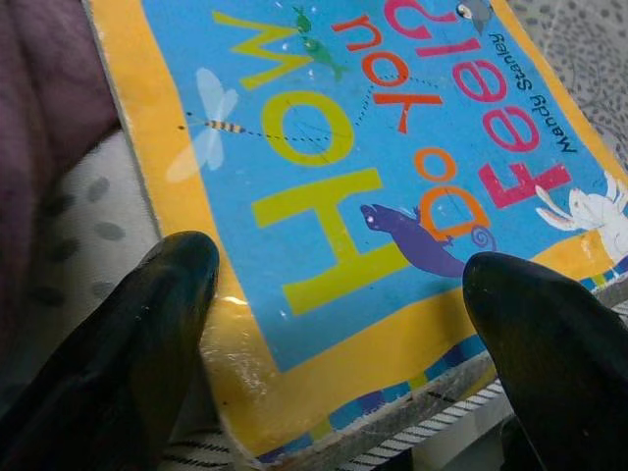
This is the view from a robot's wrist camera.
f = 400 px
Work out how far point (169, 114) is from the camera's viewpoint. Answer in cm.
11.8 cm.
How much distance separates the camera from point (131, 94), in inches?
4.6 in.
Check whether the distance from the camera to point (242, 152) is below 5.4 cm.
No.
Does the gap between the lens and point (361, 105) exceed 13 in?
No.
